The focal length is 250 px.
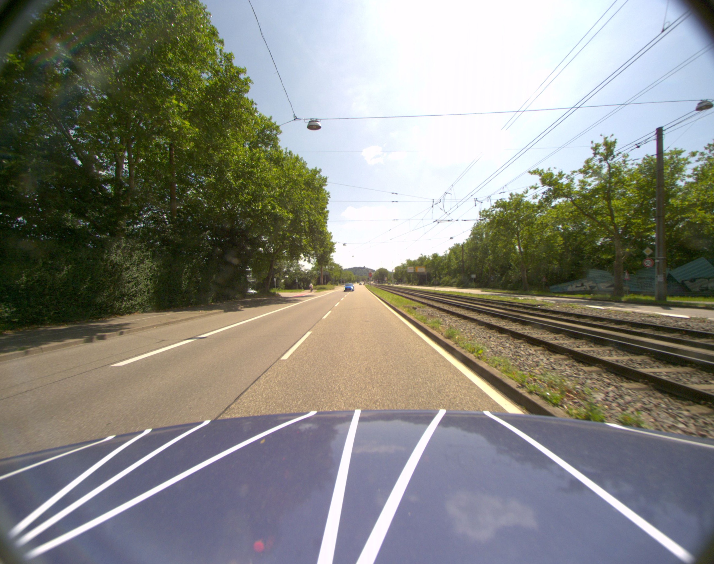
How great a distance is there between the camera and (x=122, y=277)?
12.2 metres

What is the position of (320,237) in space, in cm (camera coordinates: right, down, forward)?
(-363, -448, 2390)

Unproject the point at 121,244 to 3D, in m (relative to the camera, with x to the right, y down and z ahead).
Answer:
(-11.83, -2.02, 12.55)

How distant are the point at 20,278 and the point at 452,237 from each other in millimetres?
42217

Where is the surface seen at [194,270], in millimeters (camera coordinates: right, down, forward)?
(-11305, -995, 17286)

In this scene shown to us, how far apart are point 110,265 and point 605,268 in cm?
5325

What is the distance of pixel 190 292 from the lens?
56.2 ft

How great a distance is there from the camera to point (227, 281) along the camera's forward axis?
2227cm

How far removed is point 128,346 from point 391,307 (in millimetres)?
11486

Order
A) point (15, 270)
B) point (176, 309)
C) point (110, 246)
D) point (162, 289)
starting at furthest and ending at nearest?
point (176, 309), point (162, 289), point (110, 246), point (15, 270)

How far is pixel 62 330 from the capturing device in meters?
9.53

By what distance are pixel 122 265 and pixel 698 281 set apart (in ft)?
167

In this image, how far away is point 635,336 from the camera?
7.37 m

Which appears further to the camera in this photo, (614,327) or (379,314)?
(379,314)

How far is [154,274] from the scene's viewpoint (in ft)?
47.2

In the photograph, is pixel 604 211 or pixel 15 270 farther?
pixel 604 211

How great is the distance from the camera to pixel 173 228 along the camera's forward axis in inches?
691

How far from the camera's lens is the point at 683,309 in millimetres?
14333

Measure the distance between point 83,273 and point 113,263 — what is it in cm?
143

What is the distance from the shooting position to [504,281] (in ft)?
180

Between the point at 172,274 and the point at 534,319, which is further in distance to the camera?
the point at 172,274

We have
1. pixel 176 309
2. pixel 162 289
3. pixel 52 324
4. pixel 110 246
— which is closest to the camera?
pixel 52 324

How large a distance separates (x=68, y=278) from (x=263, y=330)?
8.34 metres
